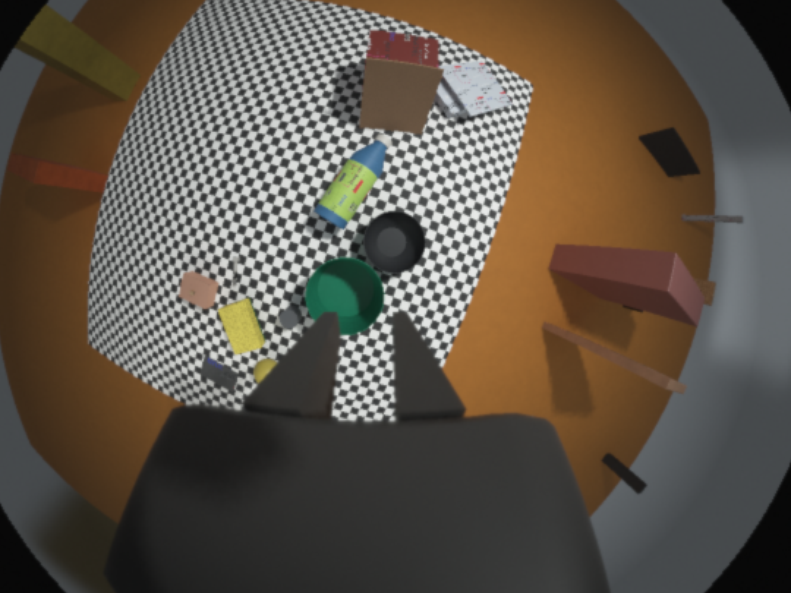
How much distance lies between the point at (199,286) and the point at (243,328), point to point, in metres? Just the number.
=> 0.116
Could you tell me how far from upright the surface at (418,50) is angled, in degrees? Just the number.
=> 90
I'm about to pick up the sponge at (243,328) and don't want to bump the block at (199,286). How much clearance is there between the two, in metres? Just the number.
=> 0.025
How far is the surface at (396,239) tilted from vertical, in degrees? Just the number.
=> 89
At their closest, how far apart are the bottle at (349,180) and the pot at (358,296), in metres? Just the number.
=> 0.046
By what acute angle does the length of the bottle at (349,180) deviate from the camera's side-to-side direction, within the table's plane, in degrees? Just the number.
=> 57
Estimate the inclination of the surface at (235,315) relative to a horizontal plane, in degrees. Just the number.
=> 0
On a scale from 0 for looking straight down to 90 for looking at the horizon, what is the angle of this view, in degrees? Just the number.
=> 14
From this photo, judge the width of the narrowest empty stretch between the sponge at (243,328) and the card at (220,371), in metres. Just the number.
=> 0.058
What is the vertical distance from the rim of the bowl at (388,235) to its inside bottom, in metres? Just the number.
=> 0.040
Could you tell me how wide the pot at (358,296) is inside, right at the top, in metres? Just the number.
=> 0.120
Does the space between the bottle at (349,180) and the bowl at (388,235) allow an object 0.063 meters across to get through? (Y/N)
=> N.
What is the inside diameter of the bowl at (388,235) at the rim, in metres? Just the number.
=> 0.102
